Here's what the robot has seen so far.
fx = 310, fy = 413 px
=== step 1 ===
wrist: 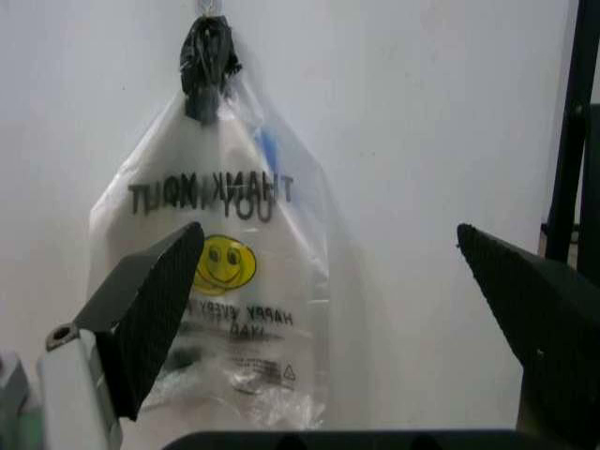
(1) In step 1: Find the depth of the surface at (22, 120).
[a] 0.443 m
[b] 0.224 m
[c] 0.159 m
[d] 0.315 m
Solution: [a]
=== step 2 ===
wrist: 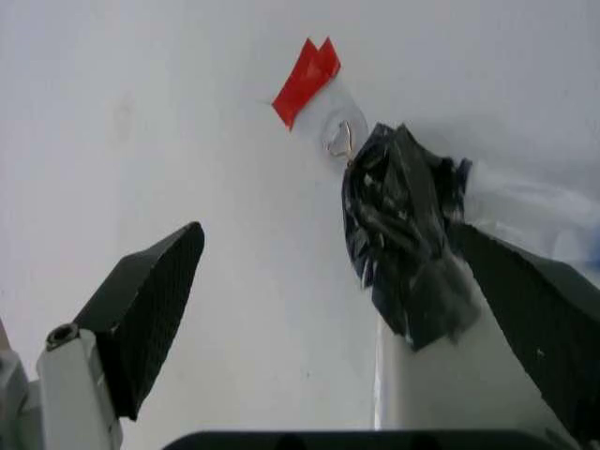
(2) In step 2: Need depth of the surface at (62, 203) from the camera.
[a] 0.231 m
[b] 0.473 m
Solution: [b]
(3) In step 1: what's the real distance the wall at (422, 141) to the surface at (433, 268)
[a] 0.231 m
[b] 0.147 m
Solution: [b]
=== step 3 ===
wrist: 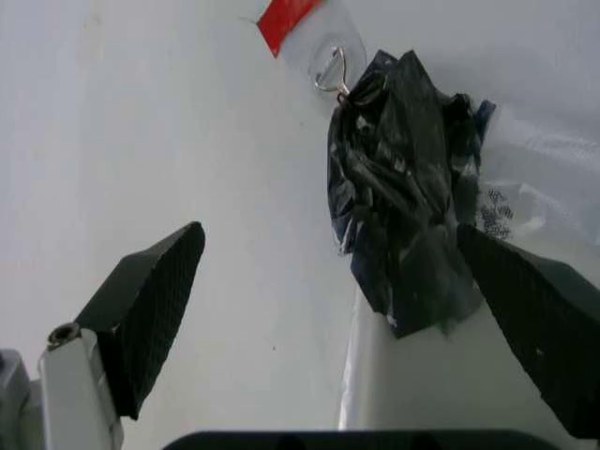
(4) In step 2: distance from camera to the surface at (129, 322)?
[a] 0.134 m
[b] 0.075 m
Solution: [b]
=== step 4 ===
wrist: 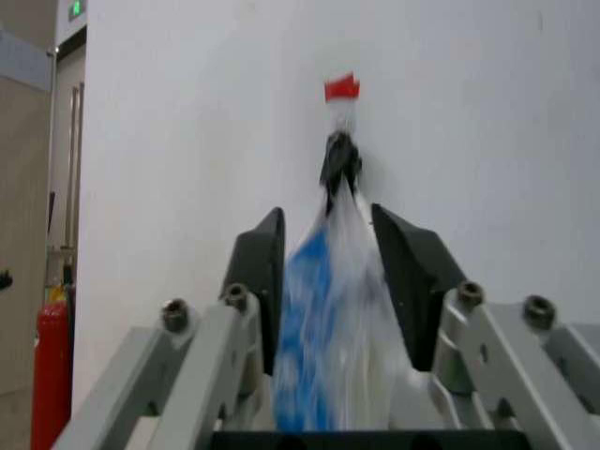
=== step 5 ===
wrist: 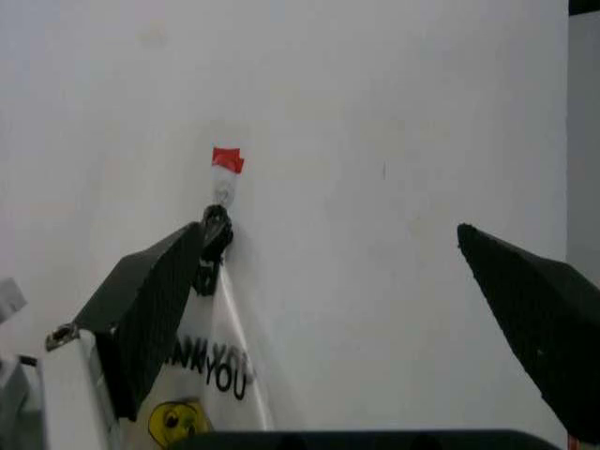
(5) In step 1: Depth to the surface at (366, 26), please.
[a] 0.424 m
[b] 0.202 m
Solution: [a]
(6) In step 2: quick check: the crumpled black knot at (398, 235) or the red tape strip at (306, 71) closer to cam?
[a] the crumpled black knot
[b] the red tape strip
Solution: [a]
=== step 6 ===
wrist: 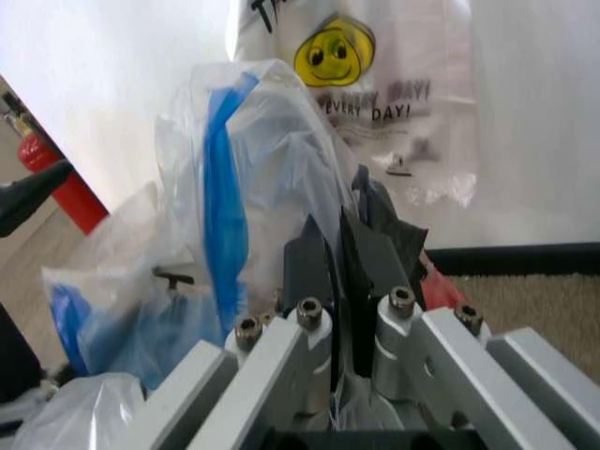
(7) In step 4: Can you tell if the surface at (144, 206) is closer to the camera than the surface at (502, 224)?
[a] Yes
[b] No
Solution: [b]
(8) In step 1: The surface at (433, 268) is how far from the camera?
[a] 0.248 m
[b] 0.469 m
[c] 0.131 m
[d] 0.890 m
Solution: [b]
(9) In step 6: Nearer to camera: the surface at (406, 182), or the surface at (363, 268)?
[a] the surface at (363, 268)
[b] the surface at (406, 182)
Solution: [a]
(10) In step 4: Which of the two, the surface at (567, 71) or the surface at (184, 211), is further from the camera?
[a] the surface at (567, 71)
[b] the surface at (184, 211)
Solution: [b]
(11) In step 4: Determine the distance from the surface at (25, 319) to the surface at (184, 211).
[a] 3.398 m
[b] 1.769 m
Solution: [b]
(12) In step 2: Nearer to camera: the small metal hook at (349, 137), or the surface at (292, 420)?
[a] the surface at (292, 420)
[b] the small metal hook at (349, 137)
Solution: [b]
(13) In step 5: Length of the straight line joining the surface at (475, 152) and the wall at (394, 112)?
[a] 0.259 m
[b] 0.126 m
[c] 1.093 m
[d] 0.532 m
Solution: [b]
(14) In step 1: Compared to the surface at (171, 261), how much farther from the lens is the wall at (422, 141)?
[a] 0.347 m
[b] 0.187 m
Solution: [a]
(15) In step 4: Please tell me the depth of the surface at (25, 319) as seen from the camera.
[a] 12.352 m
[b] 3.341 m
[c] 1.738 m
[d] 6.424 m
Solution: [c]
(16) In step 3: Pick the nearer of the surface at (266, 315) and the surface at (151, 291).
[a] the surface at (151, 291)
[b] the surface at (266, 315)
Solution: [a]
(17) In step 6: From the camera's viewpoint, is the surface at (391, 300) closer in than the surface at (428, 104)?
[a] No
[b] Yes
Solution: [b]
